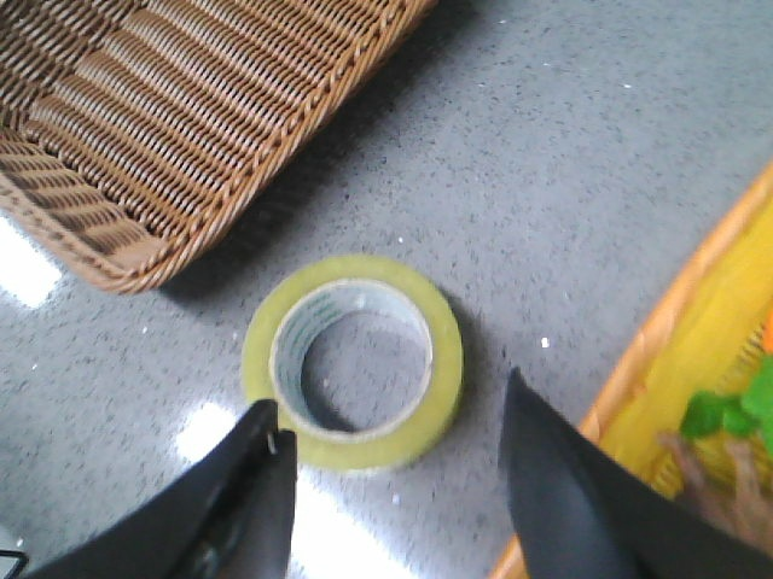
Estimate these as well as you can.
<question>Would a 5.5 cm slot accommodate the yellow tape roll widthwise?
(a) Yes
(b) No</question>
<answer>b</answer>
